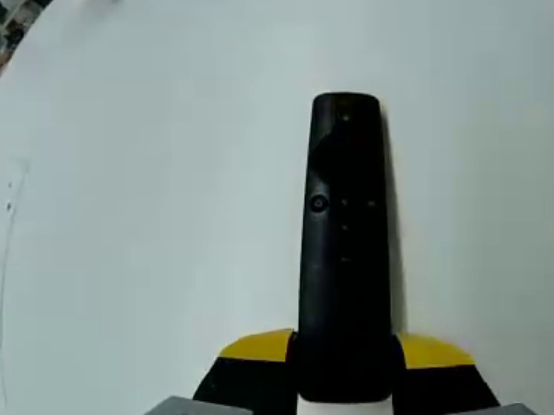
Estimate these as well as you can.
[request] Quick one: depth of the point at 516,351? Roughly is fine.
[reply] 11 cm.
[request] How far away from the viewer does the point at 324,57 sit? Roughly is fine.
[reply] 19 cm.
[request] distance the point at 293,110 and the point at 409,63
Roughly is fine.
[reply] 8 cm.
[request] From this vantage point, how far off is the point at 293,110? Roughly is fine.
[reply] 18 cm.
